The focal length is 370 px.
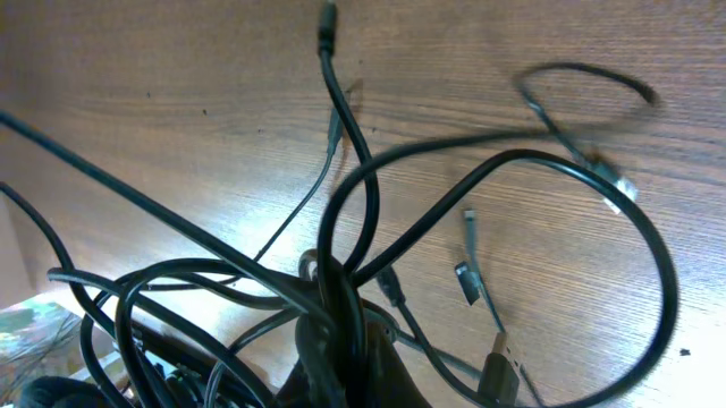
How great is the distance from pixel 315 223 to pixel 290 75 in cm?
13.0

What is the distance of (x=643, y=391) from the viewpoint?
0.24 m

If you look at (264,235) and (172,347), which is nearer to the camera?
(264,235)

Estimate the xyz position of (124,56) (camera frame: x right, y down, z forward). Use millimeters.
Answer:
(-264, -165, 408)

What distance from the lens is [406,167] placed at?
0.904 feet

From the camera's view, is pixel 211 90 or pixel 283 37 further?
pixel 211 90

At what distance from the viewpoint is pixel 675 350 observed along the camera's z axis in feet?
0.72

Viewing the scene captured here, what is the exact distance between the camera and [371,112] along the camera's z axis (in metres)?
0.28

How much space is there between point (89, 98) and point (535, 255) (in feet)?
1.78

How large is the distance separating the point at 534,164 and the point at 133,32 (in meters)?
0.42

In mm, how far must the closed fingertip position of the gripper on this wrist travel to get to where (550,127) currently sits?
190

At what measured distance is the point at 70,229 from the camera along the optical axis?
0.60 m

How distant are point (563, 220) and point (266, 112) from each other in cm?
25.1

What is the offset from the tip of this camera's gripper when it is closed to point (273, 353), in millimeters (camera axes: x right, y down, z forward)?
(-98, 136, 324)

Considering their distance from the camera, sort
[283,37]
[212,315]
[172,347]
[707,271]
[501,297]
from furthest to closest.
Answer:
[172,347] → [212,315] → [283,37] → [501,297] → [707,271]

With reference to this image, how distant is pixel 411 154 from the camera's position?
27.0 cm

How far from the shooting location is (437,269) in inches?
11.28

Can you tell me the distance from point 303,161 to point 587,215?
8.56 inches

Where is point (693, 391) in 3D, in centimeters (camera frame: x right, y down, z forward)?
(20.3, 11.5, 22.2)

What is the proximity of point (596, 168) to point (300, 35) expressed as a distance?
23.0cm

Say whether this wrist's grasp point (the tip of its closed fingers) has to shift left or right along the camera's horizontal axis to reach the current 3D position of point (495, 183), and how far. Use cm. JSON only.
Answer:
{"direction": "right", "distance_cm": 9.1}

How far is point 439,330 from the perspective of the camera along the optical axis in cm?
30.0

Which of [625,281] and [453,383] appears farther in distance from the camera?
[453,383]

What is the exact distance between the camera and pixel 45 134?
0.55m

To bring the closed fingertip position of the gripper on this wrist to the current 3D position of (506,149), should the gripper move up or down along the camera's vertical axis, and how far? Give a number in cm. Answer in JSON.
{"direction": "up", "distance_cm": 7.0}

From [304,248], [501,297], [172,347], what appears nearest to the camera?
[501,297]

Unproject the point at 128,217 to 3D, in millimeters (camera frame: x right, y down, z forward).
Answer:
(-314, 19, 497)
